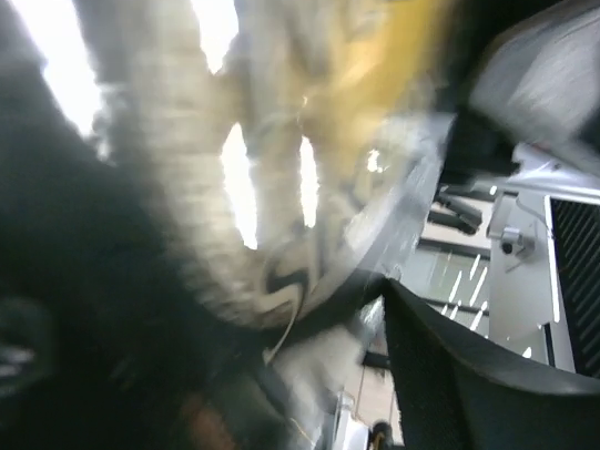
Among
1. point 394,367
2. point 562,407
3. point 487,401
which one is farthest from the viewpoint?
point 394,367

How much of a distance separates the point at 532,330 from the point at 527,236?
0.213 meters

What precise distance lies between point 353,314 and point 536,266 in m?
0.945

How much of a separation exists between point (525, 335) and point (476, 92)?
0.968m

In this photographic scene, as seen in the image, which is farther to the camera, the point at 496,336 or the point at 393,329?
the point at 496,336

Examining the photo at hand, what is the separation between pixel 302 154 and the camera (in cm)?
6.9

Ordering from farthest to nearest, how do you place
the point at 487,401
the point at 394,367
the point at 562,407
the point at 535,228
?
the point at 535,228
the point at 394,367
the point at 487,401
the point at 562,407

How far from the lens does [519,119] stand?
9.2cm

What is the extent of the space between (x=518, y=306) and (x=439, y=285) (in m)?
1.987

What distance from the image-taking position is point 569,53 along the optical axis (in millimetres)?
88

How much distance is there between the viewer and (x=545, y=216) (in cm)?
94.9

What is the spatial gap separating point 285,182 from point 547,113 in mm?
66

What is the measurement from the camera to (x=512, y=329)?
37.36 inches

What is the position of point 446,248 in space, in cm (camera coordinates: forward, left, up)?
(278.3, -93.7, -15.3)

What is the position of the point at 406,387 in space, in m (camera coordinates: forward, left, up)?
(0.121, -0.030, -0.046)

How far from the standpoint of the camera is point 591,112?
0.344ft

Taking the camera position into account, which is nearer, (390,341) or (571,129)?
(571,129)

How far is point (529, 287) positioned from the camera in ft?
3.060

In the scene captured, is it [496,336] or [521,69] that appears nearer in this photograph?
[521,69]

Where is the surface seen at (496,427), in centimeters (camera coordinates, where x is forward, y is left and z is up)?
(6.5, -3.0, -3.1)

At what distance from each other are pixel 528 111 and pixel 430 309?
0.173 feet

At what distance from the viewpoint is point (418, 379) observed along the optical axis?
4.27 inches

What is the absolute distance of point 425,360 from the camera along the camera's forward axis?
4.04 inches
